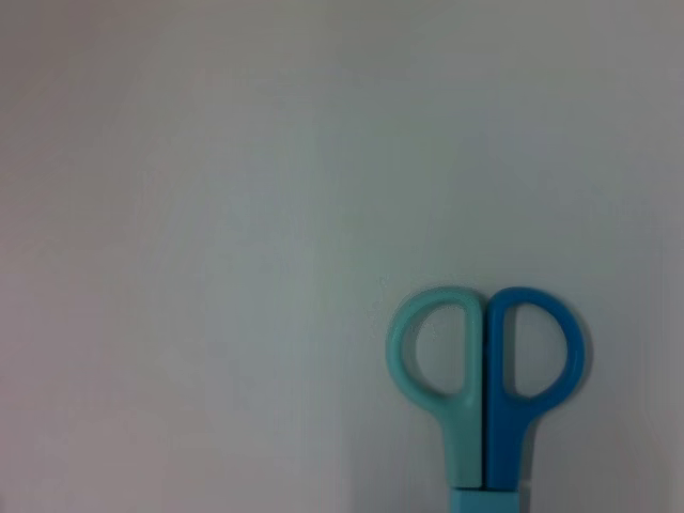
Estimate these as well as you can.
**Tell me the distance from the viewpoint to the surface at (452, 354).**
185 millimeters

**Depth to the surface at (343, 412), please.**
186 millimeters

**Find the distance between the surface at (452, 354) and the surface at (343, 412).**
35 millimeters

**What's the distance between the surface at (229, 119) and the surface at (221, 106)?**
4 millimeters

**What depth does the camera see the surface at (392, 66) at?**
186 millimeters

